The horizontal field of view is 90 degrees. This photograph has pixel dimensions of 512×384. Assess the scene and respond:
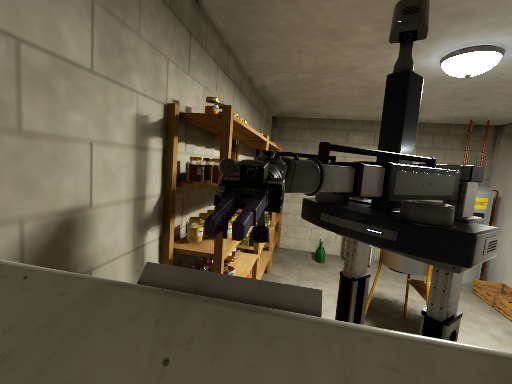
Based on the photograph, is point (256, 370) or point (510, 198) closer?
point (256, 370)

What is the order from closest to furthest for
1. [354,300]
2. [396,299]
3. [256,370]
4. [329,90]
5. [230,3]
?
[256,370] → [354,300] → [230,3] → [329,90] → [396,299]

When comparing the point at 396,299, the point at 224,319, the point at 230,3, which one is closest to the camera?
the point at 224,319

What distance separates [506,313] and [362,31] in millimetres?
3249

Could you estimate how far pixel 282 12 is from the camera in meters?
1.351

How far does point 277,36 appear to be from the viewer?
1.605 meters

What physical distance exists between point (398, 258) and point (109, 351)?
226.6 cm

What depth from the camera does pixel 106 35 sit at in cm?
78.7

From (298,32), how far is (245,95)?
96.6 centimetres

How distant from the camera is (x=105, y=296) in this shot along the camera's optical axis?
12.45 inches

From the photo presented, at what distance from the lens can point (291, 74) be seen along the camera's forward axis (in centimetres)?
224.5

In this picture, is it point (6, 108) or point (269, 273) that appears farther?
point (269, 273)

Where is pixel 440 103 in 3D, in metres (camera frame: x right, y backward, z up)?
(1.982, -2.771, 0.951)

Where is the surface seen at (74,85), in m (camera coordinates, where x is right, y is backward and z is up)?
(-0.491, -0.698, 0.288)

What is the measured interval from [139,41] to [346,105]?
274.7 centimetres

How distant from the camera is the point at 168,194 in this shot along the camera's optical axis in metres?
1.181

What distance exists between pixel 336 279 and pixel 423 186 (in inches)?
115.01

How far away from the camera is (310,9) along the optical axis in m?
1.308

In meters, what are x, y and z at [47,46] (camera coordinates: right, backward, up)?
(-0.500, -0.619, 0.349)

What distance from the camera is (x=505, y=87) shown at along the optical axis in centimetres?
216.7

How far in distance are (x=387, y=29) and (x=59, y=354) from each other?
1.842 meters

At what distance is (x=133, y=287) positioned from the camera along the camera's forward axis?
0.322m

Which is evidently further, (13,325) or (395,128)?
(395,128)
